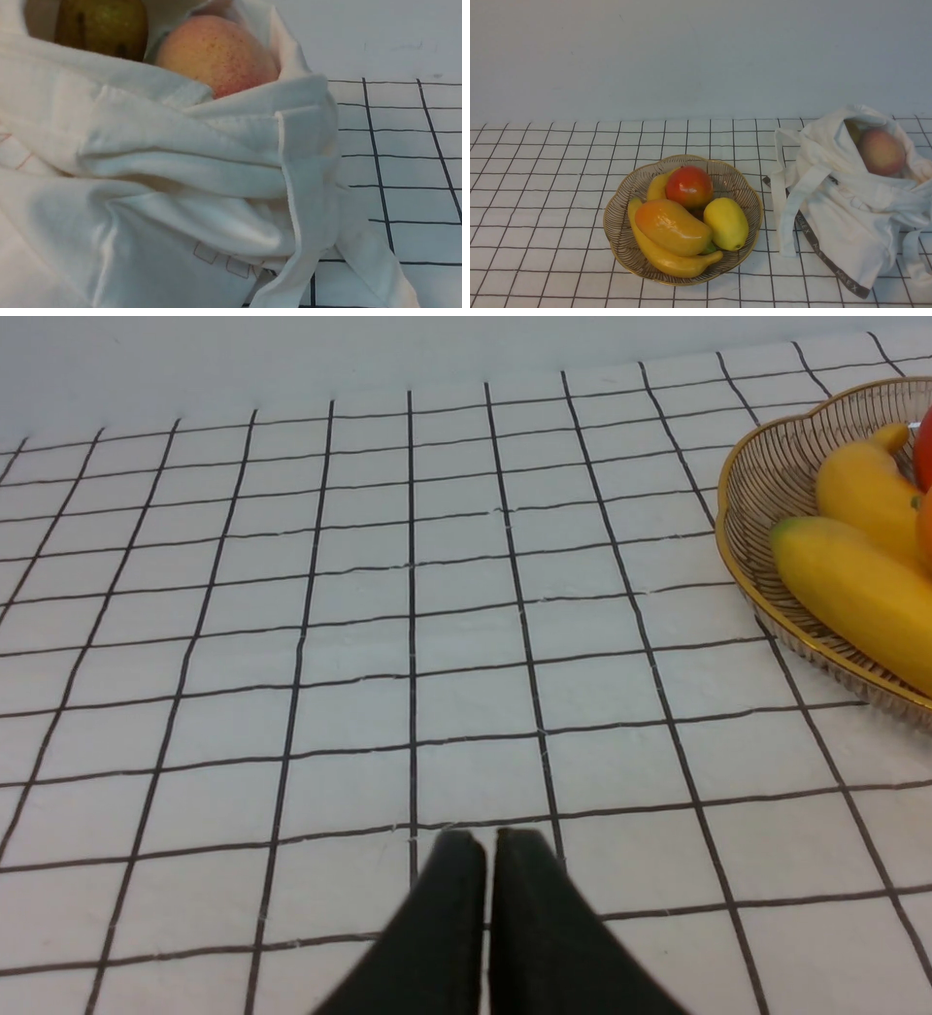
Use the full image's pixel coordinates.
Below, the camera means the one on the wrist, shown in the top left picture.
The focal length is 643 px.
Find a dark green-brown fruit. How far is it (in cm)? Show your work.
Position in the image: (101, 15)
Edge pixels: (59, 5), (147, 24)
Apparent size = √((147 - 59)² + (24 - 5)²) = 90 px
Physical size ≈ 4.6 cm
Distance = focal length · physical size / apparent size = 643 · 4.6 / 90 = 32.9 cm
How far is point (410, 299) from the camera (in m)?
0.33
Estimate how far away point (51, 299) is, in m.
0.23
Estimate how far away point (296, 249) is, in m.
0.27
